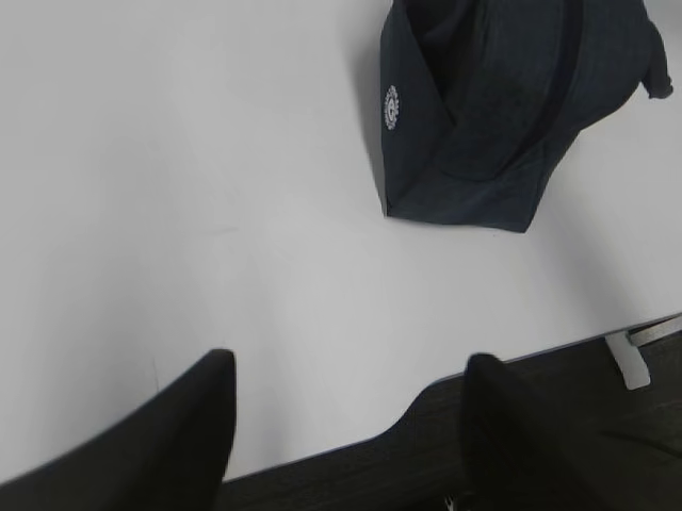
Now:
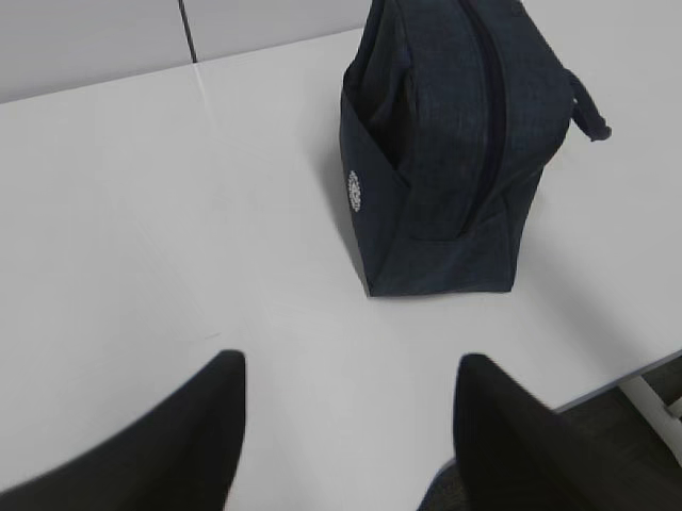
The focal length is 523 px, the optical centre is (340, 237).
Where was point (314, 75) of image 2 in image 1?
out of view
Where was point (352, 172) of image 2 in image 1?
[392, 87]
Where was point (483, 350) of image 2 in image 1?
[486, 287]
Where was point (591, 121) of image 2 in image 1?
[657, 79]
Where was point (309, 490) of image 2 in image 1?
[305, 388]
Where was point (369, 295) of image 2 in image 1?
[385, 214]
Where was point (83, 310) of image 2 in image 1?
[101, 182]
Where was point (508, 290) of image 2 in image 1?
[523, 231]
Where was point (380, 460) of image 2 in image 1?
[373, 372]
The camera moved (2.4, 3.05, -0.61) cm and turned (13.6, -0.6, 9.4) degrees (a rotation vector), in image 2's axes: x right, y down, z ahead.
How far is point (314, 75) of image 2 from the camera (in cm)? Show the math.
In image 1: out of view, so can't triangulate
Estimated depth ≈ 69.5 cm
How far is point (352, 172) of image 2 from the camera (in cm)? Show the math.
In image 1: (392, 87)
Lens distortion: small
With the camera's turn undone = (392, 87) rotated by (-13.6, 0.6, -9.4) degrees = (381, 208)
Parallax in y = 208 - 172 = 36 px
Pixels from centre = 208 - 237 = -29 px
Depth = (focal length · move down - pixels from centre · move ahead) / parallax = (523 · 3.05 - (-29) · (-0.61)) / 36 = (1595.15 - 17.69) / 36 = 1577.46 / 36 = 43.8 cm
